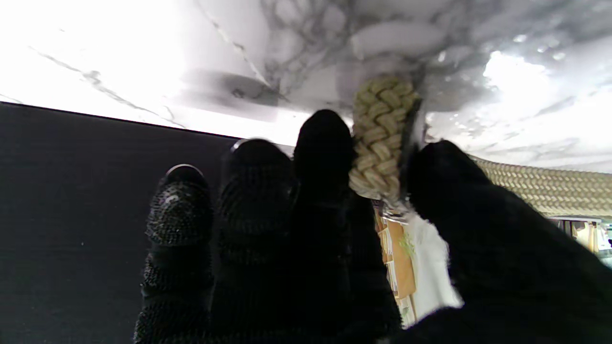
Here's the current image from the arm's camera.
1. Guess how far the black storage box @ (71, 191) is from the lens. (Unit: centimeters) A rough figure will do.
It's roughly 13 cm from the lens.
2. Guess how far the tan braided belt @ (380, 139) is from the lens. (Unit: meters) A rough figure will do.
It's 0.07 m away.
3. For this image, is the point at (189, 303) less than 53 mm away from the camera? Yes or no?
No.
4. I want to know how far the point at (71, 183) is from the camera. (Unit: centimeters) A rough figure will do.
Somewhere near 13 cm.
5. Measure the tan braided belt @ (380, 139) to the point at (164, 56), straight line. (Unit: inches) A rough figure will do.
The distance is about 3 in.
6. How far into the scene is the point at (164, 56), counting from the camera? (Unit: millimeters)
Estimated at 76 mm.
